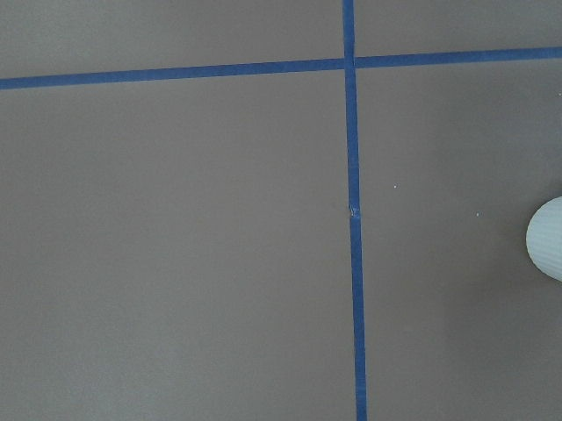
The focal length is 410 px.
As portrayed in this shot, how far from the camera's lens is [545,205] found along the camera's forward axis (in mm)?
360

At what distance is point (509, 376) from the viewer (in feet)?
1.229

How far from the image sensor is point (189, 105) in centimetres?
37.3

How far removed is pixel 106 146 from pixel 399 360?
337 mm

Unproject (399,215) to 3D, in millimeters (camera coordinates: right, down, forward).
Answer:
(107, 2, 371)

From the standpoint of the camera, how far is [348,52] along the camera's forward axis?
364 millimetres

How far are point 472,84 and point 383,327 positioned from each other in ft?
0.764

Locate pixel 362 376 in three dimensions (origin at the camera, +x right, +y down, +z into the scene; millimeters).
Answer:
(75, 153, 381)

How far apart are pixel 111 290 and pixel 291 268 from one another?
0.564 feet

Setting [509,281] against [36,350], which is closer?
[509,281]

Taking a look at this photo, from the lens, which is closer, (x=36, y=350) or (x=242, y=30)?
(x=242, y=30)

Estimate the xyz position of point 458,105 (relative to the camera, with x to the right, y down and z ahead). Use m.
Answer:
(0.157, -0.095, 0.362)

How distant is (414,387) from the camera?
379 millimetres

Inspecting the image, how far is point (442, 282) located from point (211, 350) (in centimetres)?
22.3

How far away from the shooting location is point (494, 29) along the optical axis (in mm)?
357

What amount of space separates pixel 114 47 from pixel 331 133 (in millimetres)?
213

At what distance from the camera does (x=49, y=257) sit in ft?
1.272

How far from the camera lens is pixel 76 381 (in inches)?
15.49

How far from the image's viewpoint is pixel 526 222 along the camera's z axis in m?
0.366

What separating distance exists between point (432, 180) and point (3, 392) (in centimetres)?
45.9
